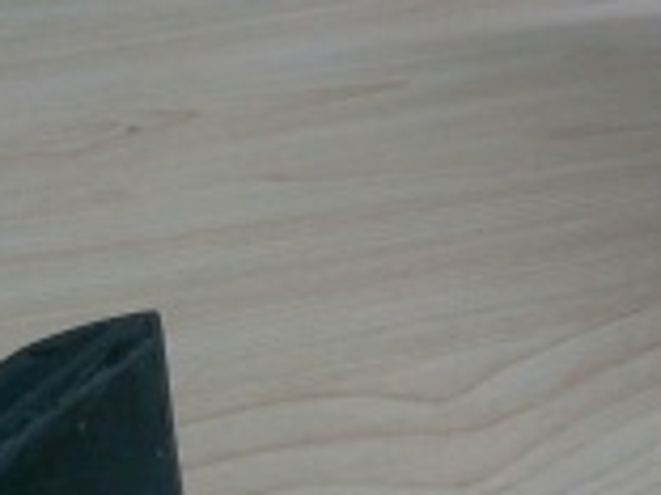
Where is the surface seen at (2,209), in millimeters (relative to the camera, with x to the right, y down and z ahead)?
(-92, -10, 293)

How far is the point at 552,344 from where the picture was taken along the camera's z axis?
0.708ft

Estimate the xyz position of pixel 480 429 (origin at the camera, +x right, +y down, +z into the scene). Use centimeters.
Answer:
(3.3, 4.0, 19.6)

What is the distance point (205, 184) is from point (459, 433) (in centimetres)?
13.1

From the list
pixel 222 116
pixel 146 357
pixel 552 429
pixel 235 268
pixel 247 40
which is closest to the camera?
pixel 146 357

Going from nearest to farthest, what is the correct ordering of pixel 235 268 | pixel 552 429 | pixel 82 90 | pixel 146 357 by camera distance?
pixel 146 357 → pixel 552 429 → pixel 235 268 → pixel 82 90

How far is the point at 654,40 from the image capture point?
357 millimetres

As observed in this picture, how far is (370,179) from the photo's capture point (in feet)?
0.943

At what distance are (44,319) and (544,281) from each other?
0.125 meters

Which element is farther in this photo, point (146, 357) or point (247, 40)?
point (247, 40)

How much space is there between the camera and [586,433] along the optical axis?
0.190 m

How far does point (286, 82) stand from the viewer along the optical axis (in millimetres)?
349

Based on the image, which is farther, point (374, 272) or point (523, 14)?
point (523, 14)

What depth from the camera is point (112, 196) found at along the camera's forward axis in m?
0.293

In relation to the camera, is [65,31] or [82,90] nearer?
[82,90]

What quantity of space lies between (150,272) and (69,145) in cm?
8.3

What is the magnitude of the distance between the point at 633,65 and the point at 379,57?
97 millimetres

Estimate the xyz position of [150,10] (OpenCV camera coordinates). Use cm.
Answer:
(-7.1, -9.8, 41.7)

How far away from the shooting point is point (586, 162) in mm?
284

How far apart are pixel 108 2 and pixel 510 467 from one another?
312 mm

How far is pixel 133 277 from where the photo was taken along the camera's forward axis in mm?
258

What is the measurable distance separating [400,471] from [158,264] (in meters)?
0.102

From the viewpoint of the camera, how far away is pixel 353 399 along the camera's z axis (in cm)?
20.9
